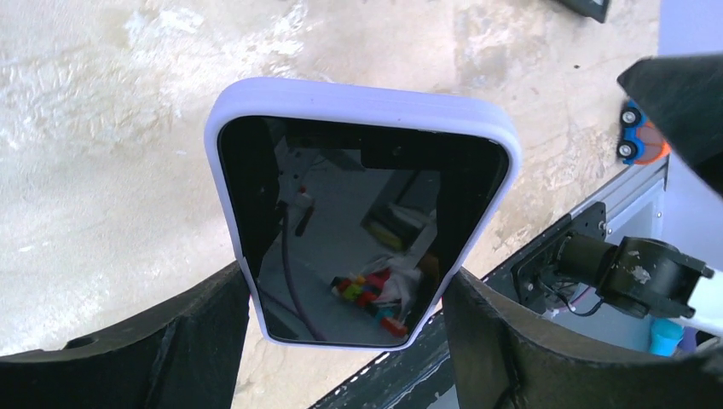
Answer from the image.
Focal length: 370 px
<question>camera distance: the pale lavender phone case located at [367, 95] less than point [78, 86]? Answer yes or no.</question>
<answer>Yes.</answer>
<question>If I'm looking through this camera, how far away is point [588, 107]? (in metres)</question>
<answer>0.480</answer>
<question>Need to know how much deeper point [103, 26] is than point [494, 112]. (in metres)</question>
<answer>0.131</answer>
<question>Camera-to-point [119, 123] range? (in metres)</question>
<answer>0.226</answer>
